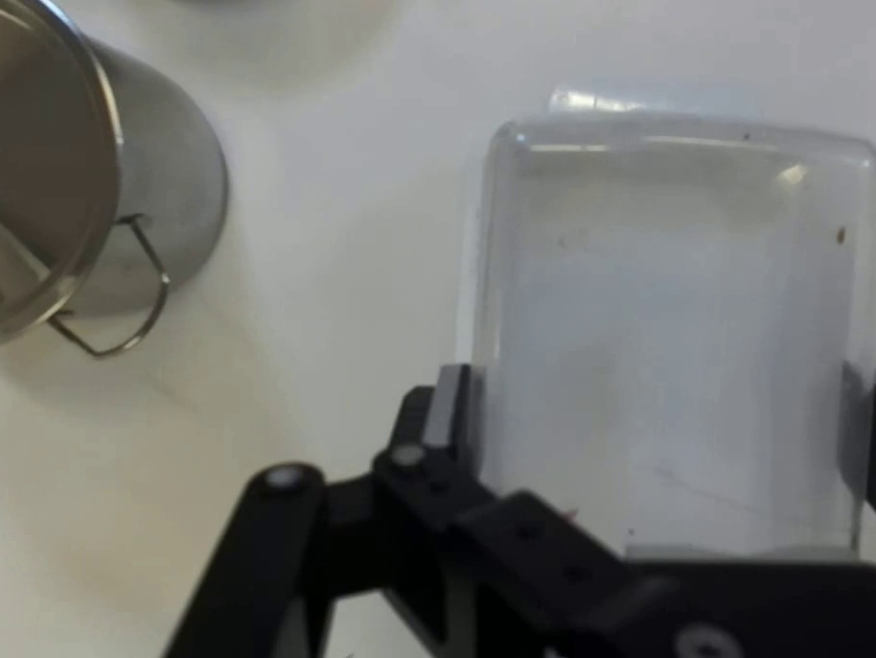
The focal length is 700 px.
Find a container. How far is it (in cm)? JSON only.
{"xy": [65, 162], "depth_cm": 17.7}
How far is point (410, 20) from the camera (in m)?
0.232
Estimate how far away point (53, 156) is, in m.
0.177
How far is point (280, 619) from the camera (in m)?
0.083
